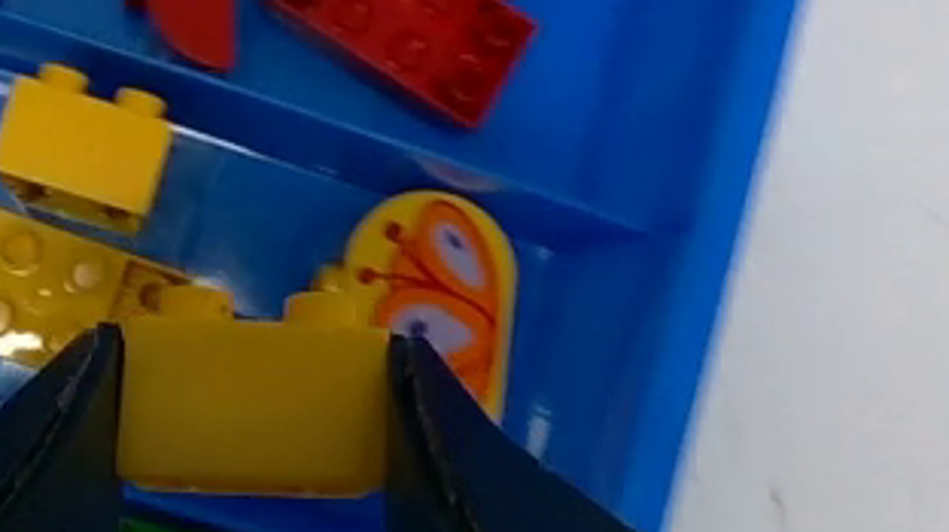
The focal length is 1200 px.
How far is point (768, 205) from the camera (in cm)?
32.3
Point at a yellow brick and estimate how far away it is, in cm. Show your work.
Location: (247, 399)
Endpoints: (248, 493), (256, 320)
Size in pixels = √((256 - 248)² + (493 - 320)²) = 173 px
Real size ≈ 1.9 cm
Distance from the camera = focal length · real size / size in pixels = 1200 · 1.9 / 173 = 13.2 cm
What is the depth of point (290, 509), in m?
0.257
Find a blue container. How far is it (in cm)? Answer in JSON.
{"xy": [764, 86], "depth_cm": 23.5}
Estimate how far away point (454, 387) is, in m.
0.122
